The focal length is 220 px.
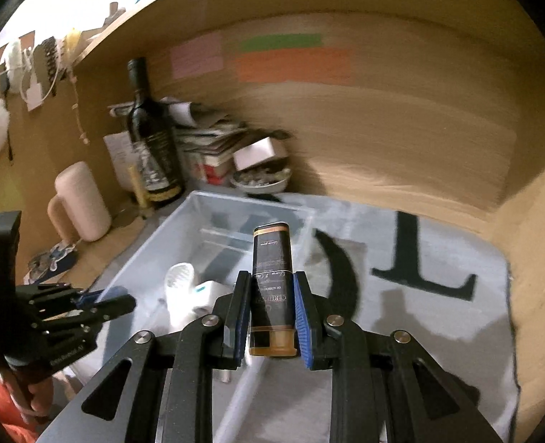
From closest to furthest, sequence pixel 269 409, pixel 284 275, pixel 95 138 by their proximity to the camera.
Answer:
pixel 284 275
pixel 269 409
pixel 95 138

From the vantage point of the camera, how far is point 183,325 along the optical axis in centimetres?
18.3

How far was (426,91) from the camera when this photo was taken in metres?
0.23

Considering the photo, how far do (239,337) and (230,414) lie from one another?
148 mm

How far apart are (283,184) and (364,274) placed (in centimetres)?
20.1

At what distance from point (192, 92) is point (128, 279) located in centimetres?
41.6

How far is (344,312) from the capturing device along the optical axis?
218 millimetres

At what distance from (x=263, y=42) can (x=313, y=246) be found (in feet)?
1.16

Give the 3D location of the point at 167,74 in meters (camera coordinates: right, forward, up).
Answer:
(-0.249, 0.400, 0.354)

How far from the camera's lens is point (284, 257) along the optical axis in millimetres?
119

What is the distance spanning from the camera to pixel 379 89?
27.2 cm

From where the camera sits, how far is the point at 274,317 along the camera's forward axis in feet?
0.32

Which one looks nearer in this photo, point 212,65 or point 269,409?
point 269,409

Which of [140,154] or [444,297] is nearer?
[444,297]

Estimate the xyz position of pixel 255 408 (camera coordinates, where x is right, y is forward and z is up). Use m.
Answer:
(-0.014, 0.143, -0.164)

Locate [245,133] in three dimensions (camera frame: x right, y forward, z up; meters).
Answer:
(-0.051, 0.396, 0.166)

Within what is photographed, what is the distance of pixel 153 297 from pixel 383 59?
0.46 metres

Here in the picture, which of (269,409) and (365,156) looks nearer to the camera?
(269,409)

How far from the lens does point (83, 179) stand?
11.29 inches

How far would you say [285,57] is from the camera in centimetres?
30.1

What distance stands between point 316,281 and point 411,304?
0.402ft

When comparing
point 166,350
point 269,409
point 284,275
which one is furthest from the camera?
point 269,409

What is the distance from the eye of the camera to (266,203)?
252mm
